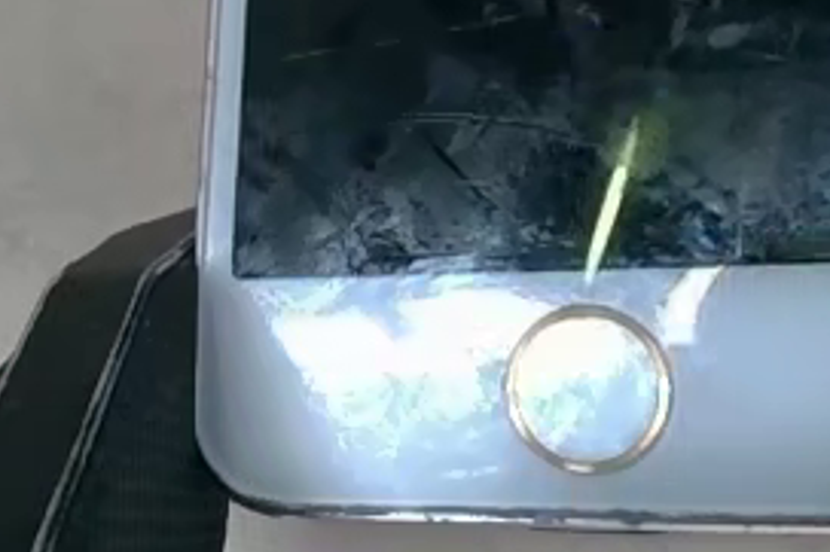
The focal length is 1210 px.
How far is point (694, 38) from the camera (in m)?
0.080
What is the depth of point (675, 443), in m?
0.075
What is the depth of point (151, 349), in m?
0.076
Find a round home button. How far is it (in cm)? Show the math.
Location: (584, 370)
Endpoints: (588, 306), (588, 471)
Span in the image = 471 - 306 = 165 px
True span ≈ 1.0 cm
Distance from the camera = focal length · true span / span in the image = 1210 · 1.0 / 165 = 7.3 cm
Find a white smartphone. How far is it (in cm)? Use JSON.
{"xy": [617, 181], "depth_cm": 7.9}
